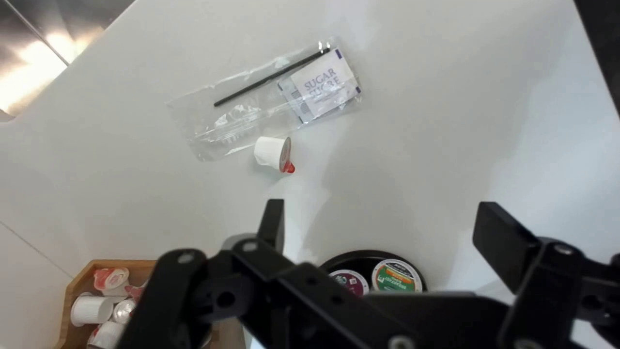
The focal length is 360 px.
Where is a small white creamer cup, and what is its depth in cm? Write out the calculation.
Pixel: (269, 151)
Opposite edges: (253, 154), (290, 155)
Span in the image = √((290 − 253)² + (155 − 154)²) = 37 px
True span ≈ 3.5 cm
Distance = focal length × true span ÷ span in the image = 360 × 3.5 ÷ 37 = 34.1 cm
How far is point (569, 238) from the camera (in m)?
0.385
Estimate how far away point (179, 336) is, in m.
0.079
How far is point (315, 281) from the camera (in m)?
0.091
